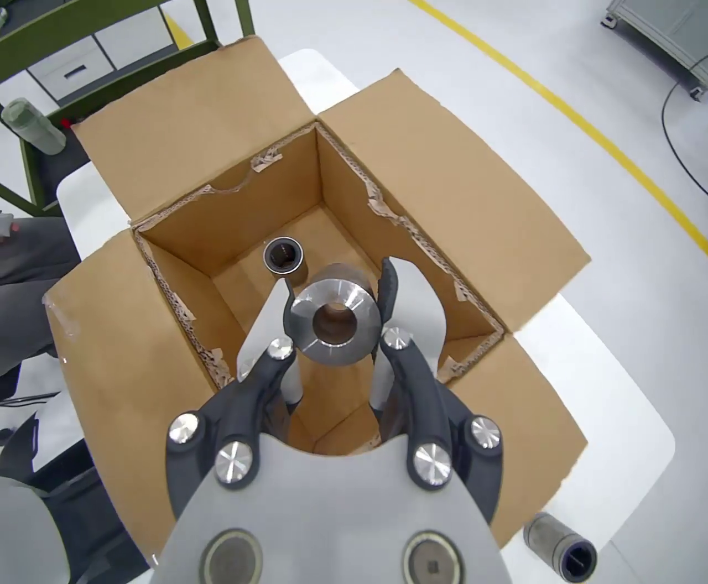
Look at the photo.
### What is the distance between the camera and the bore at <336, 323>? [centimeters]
10.8 centimeters

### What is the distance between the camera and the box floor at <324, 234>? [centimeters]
42.1 centimeters

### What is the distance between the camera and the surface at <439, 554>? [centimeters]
4.5 centimeters

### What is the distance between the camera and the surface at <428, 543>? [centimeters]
4.7 centimeters

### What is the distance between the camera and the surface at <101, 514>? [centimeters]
50.1 centimeters

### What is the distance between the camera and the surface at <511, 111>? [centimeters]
131.2 centimeters

